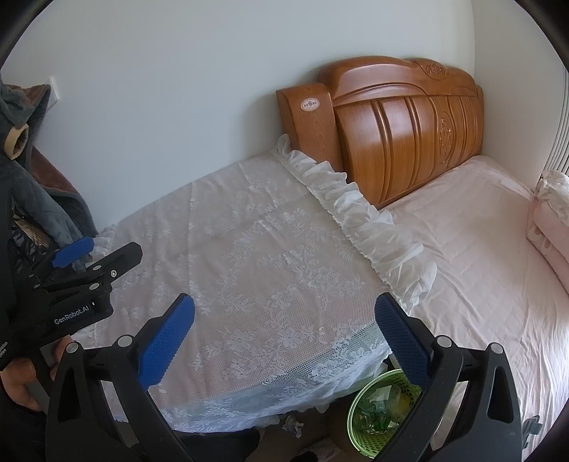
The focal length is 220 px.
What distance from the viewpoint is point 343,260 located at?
35.7cm

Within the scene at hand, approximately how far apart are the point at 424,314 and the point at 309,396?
0.412 metres

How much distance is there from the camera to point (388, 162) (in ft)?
2.273

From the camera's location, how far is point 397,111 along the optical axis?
0.623 m

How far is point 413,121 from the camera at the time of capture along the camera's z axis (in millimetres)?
656

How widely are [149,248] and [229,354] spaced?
33.4cm

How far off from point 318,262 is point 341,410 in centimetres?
67.8

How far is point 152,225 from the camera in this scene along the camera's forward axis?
0.522 meters

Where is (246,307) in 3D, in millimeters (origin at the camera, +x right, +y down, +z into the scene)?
(-58, 115, 329)

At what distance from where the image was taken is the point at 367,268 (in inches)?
13.24

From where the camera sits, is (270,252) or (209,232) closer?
(270,252)

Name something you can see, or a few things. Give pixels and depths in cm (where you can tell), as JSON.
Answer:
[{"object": "plain white wall", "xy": [177, 88], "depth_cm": 45.2}, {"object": "pink sheet", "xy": [480, 256]}, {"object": "green basket", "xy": [371, 439]}]

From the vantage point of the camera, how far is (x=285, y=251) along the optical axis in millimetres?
392

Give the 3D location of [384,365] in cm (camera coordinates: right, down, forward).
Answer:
(30.4, 39.7, 52.5)

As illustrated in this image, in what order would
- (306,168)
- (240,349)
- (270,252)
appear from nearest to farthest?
(240,349)
(270,252)
(306,168)

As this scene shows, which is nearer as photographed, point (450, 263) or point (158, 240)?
point (158, 240)

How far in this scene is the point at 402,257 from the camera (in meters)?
0.317

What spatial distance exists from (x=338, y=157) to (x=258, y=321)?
1.799ft
